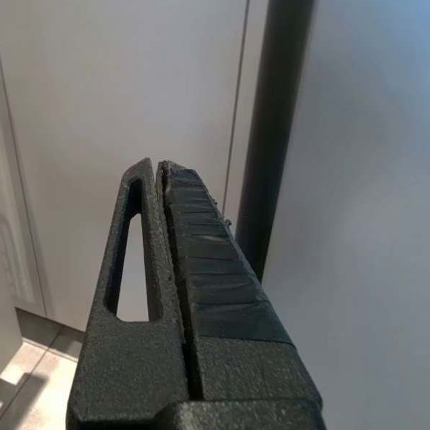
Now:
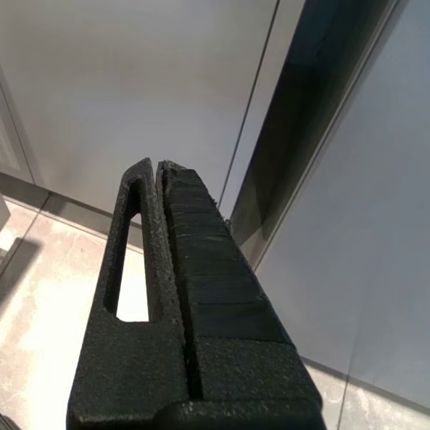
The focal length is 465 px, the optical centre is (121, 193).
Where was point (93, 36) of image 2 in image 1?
[104, 176]
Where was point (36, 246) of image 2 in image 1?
[42, 380]
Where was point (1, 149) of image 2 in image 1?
[20, 282]
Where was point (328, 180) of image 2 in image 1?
[280, 267]
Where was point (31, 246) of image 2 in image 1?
[38, 380]
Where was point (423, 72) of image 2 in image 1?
[315, 171]
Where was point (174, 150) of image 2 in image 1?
hidden
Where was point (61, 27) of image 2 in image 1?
[81, 170]
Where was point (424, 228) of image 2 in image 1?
[359, 302]
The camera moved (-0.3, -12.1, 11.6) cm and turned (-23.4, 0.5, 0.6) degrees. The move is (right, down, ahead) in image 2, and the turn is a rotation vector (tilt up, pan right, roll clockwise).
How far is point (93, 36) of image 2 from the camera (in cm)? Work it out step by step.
In image 1: (104, 176)
Lens distortion: small
With the camera's turn undone = (104, 176) rotated by (23.4, -0.5, -0.6) degrees = (97, -29)
Shift in y = -29 - 36 = -65 px
Pixels from centre = -29 - 193 = -222 px
Depth = (focal length * move down - pixels from centre * move ahead) / shift = (465 * (-12.1) - (-222) * 11.6) / (-65) = (-5626.5 - (-2575.2)) / (-65) = -3051.3 / (-65) = 46.9 cm
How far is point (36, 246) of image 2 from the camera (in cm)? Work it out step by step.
In image 1: (42, 380)
Lens distortion: small
With the camera's turn undone = (42, 380) rotated by (23.4, -0.5, -0.6) degrees = (44, 182)
Shift in y = 182 - 246 = -64 px
Pixels from centre = 182 - 193 = -11 px
Depth = (focal length * move down - pixels from centre * move ahead) / shift = (465 * (-12.1) - (-11) * 11.6) / (-64) = (-5626.5 - (-127.6)) / (-64) = -5498.9 / (-64) = 85.9 cm
